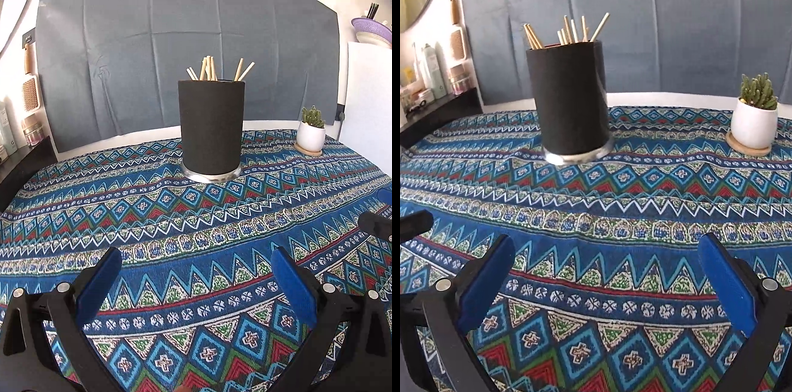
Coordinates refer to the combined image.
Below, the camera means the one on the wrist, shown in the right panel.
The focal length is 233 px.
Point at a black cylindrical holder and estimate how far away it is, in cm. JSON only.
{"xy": [571, 96], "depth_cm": 28.3}
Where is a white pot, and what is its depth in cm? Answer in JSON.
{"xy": [755, 117], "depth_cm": 27.8}
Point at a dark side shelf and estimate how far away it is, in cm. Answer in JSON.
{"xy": [427, 109], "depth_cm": 56.0}
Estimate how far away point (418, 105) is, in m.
0.600
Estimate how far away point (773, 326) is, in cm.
4.3
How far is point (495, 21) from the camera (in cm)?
53.0
